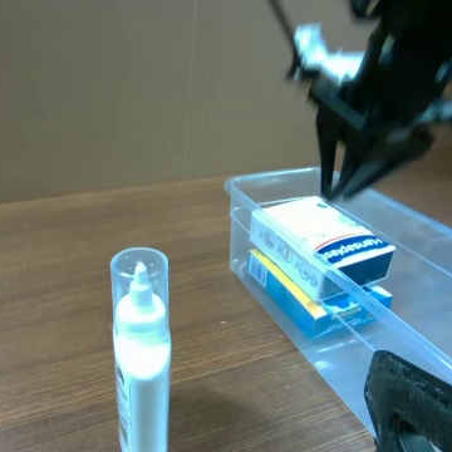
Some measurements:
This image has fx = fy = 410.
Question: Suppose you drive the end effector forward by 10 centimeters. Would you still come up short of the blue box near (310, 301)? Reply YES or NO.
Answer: YES

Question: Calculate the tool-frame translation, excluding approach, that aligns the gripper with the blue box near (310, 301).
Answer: Right 4.3 inches, down 4.8 inches

